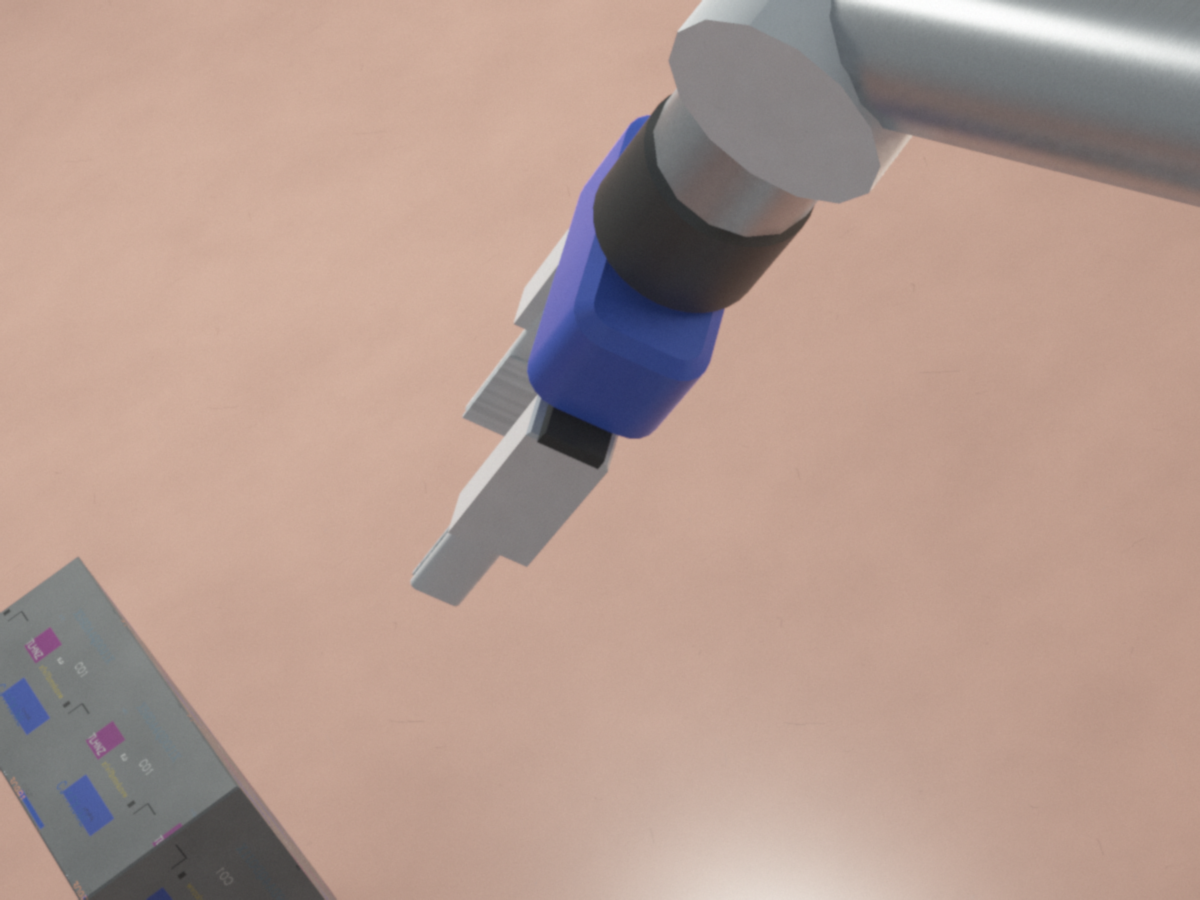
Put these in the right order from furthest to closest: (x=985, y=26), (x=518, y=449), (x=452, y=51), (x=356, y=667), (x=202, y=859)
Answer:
(x=452, y=51)
(x=356, y=667)
(x=202, y=859)
(x=518, y=449)
(x=985, y=26)

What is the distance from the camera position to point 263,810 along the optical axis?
1300 mm

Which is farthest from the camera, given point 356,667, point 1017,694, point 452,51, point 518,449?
point 452,51

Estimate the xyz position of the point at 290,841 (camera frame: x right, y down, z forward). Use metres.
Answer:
(-0.114, 0.145, 1.370)

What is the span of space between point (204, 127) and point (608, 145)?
261 mm

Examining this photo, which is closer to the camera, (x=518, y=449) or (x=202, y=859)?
(x=518, y=449)

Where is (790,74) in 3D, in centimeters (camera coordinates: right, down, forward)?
(4.9, -9.6, 95.1)

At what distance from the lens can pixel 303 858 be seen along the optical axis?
1379 mm

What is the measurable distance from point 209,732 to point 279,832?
2.78 inches

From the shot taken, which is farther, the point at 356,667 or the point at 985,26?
the point at 356,667

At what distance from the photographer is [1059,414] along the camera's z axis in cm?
146.8

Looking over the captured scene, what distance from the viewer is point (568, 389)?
107.2 centimetres

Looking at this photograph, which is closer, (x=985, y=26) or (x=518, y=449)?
(x=985, y=26)

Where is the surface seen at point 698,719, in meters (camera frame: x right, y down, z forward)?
(0.038, 0.104, 1.434)

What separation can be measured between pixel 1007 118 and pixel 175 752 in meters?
0.456

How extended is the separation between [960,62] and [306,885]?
0.455 m

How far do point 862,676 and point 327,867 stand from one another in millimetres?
228

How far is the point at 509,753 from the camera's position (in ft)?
4.809

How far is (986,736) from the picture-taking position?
136.4 cm

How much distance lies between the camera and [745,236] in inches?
40.50

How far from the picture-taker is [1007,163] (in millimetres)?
1592

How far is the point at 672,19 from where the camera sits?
1.775m

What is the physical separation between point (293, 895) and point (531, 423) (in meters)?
0.231
